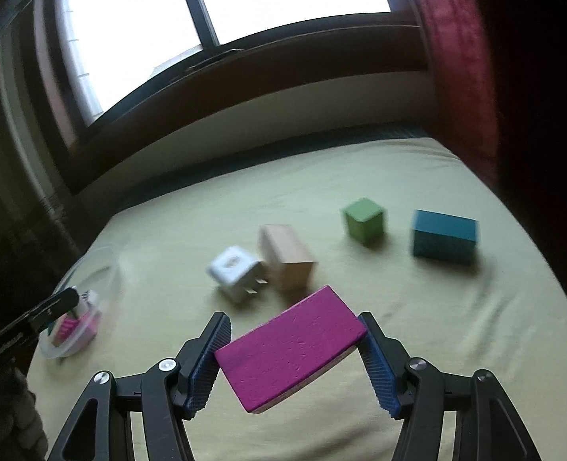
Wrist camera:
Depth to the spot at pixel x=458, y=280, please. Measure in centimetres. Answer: Around 14.1 centimetres.
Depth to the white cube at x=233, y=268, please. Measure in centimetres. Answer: Around 18.8 centimetres.
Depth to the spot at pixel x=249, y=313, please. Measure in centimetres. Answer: Around 18.1 centimetres.
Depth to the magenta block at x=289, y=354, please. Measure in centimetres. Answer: Around 8.0 centimetres.
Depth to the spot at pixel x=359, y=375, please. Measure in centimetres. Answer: Around 11.9 centimetres.
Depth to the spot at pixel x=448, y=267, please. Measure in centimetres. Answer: Around 15.3 centimetres.
